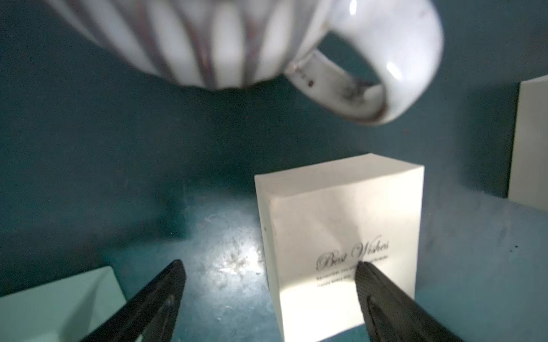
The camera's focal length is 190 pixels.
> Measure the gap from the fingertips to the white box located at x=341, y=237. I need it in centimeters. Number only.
4
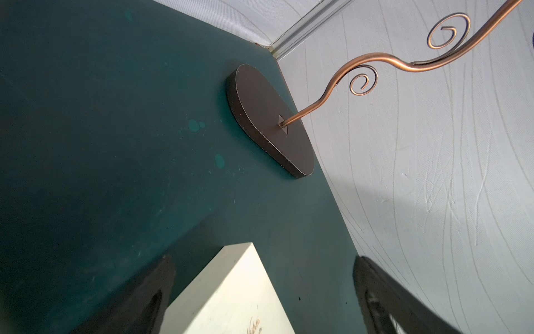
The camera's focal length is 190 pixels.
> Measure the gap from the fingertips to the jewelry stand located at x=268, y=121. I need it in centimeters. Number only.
21
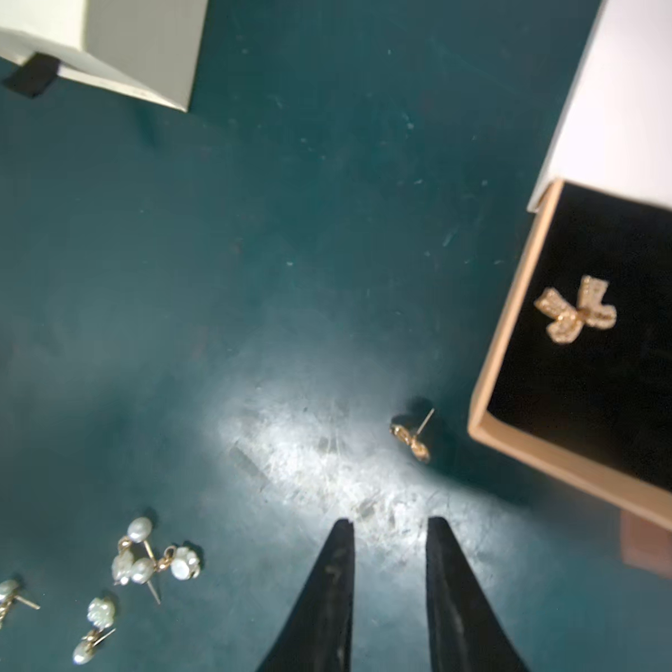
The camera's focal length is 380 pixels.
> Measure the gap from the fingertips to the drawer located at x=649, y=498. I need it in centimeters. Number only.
6
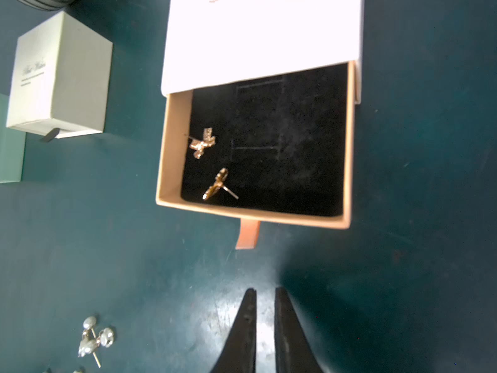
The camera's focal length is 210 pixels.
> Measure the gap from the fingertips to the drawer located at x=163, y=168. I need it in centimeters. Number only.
8
